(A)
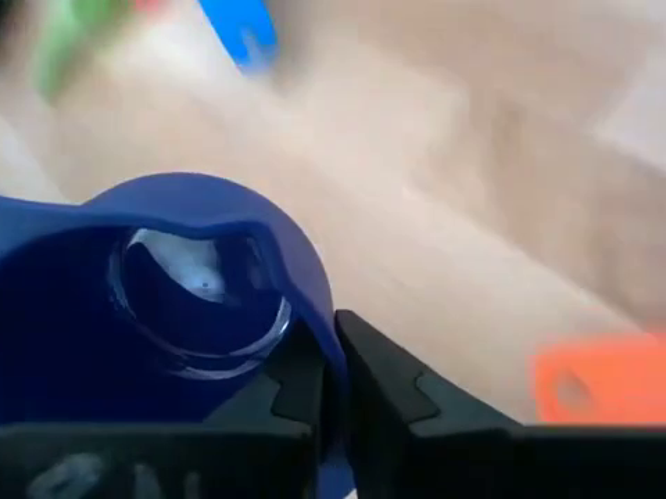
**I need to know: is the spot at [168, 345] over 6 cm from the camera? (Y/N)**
Y

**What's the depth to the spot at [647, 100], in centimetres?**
Looks like 17 cm.

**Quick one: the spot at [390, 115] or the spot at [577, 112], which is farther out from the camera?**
Looks like the spot at [390, 115].

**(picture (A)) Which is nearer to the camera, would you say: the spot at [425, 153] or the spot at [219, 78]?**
The spot at [425, 153] is closer to the camera.

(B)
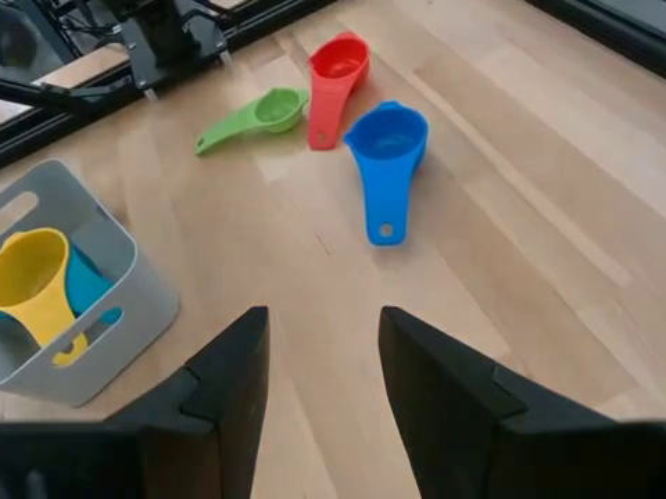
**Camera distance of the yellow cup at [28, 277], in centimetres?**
35 cm, roughly.

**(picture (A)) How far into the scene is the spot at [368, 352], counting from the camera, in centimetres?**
It's 8 cm away.

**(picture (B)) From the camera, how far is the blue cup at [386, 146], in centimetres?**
Roughly 42 cm from the viewpoint.

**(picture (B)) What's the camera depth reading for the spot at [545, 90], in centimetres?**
42 cm from the camera.

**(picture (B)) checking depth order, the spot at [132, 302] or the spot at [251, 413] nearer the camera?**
The spot at [251, 413] is closer.

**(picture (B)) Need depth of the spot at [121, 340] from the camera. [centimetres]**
I'd say 33 cm.

